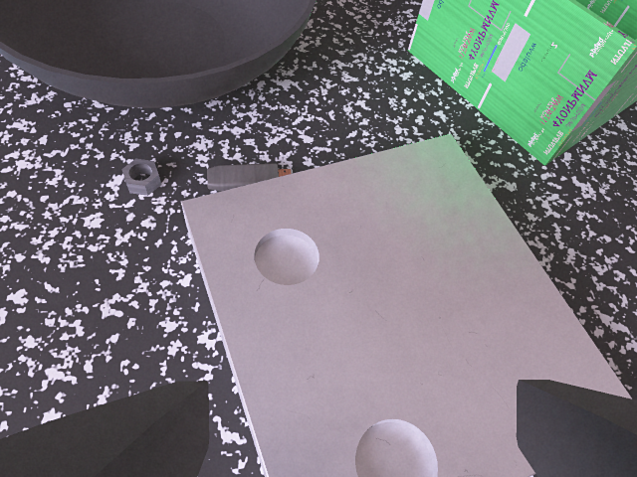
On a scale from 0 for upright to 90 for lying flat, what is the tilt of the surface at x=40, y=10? 50°
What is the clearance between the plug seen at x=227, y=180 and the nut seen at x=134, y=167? 2.4 centimeters
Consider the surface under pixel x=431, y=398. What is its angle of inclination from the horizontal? 0°
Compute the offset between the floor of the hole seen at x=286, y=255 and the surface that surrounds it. 0.6 centimeters
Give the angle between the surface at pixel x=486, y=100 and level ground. 90°
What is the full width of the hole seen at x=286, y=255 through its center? 2.8 centimeters
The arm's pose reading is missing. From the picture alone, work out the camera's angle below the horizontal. 58°
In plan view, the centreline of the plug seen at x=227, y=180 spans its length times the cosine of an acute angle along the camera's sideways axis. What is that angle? 7°
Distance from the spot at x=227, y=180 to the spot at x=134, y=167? 4.7 centimeters
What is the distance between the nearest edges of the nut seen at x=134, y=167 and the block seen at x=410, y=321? 2.7 centimeters
